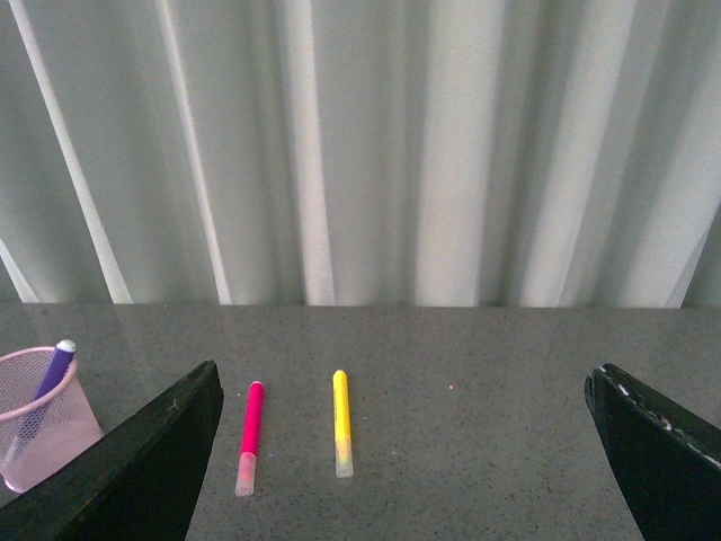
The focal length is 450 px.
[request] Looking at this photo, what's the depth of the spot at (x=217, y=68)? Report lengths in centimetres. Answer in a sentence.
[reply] From where the picture was taken, the spot at (x=217, y=68) is about 50.2 cm away.
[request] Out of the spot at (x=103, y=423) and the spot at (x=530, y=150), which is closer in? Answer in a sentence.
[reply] Of the spot at (x=103, y=423) and the spot at (x=530, y=150), nearest the camera position is the spot at (x=103, y=423).
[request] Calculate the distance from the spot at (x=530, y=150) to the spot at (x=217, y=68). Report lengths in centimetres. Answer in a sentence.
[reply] In the real scene, the spot at (x=530, y=150) and the spot at (x=217, y=68) are separated by 38.9 cm, point to point.
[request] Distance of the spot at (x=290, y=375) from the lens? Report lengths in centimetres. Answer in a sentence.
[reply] Looking through the camera, the spot at (x=290, y=375) is about 52.5 cm away.
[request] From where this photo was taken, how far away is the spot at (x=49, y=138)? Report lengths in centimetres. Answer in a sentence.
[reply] By my estimate, the spot at (x=49, y=138) is 57.3 cm from the camera.
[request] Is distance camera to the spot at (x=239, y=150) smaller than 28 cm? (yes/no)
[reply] no
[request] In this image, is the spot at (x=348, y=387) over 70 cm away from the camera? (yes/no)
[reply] no
